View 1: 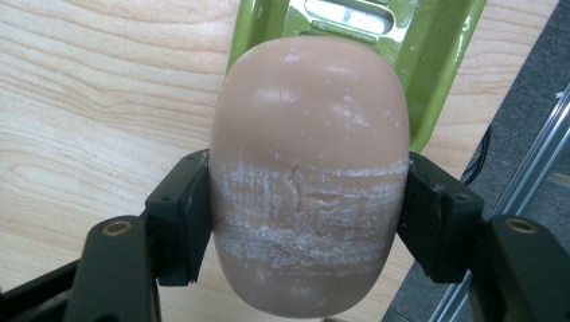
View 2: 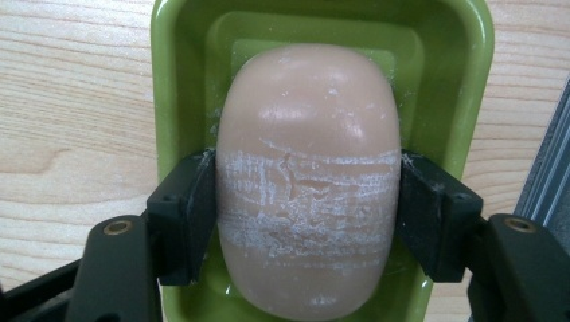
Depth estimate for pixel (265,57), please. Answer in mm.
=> about 76 millimetres
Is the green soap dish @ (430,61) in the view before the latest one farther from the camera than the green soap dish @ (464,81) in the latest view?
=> yes
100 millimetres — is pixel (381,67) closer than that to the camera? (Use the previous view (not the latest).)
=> yes
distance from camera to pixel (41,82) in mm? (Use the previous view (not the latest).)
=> about 159 millimetres
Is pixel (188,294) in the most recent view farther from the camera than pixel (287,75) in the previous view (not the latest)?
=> yes
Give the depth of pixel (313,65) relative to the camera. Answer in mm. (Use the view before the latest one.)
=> about 68 millimetres
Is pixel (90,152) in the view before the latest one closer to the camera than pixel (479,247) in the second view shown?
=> no
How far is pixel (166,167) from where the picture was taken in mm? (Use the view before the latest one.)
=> about 172 millimetres
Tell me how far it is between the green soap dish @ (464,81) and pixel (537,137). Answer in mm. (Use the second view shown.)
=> about 65 millimetres
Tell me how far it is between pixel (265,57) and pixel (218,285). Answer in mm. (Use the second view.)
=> about 93 millimetres
